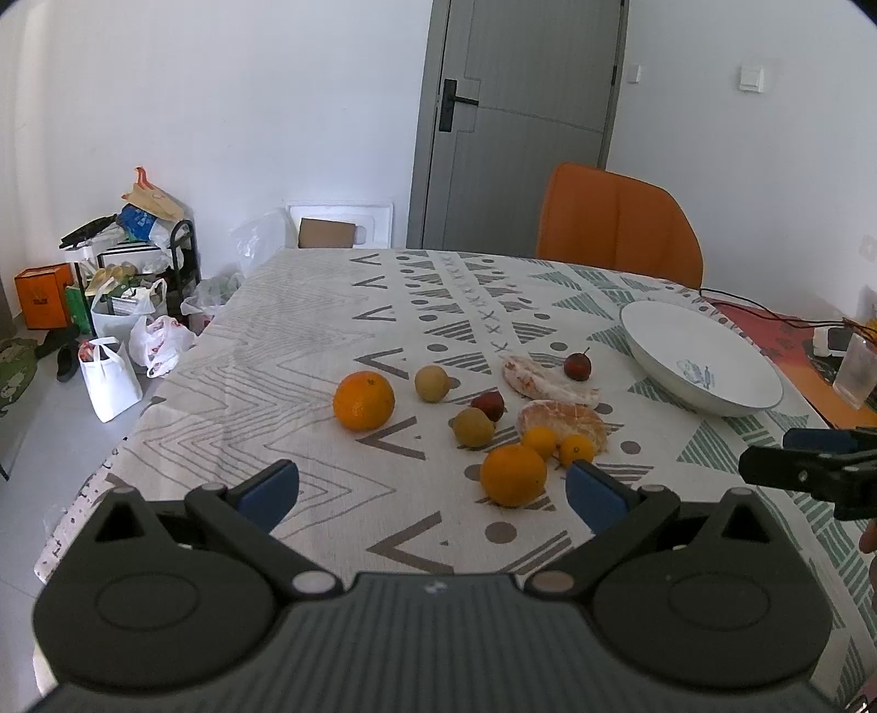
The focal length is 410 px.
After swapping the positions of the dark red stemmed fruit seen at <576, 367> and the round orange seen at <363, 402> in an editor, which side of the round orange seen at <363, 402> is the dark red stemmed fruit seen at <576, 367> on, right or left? left
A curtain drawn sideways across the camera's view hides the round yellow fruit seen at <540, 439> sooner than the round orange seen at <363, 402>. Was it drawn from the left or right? right
